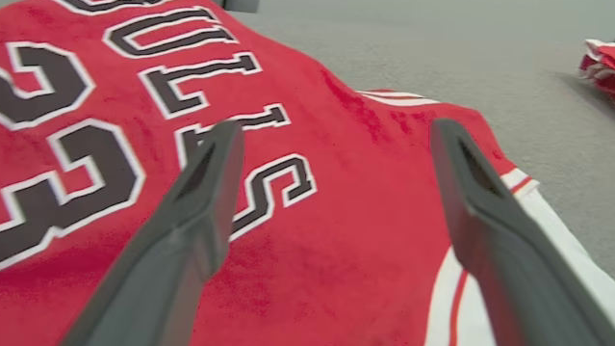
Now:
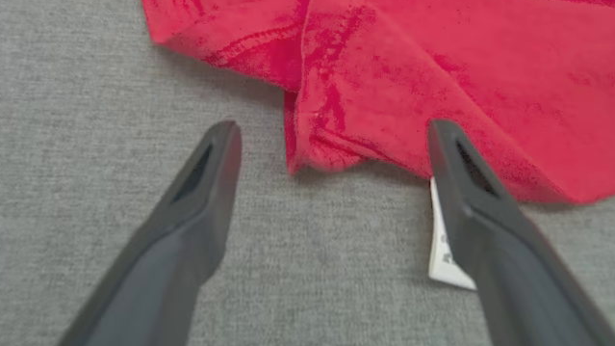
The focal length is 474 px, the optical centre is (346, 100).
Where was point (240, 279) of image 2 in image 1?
out of view
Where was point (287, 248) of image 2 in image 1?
out of view
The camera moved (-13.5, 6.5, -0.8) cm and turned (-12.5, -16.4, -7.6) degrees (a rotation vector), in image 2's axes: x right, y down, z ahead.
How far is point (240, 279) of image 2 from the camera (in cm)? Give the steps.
Match in image 1: out of view, so can't triangulate
Depth ≈ 13.5 cm
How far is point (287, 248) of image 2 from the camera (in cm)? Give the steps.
Match in image 1: out of view, so can't triangulate
Depth ≈ 14.1 cm
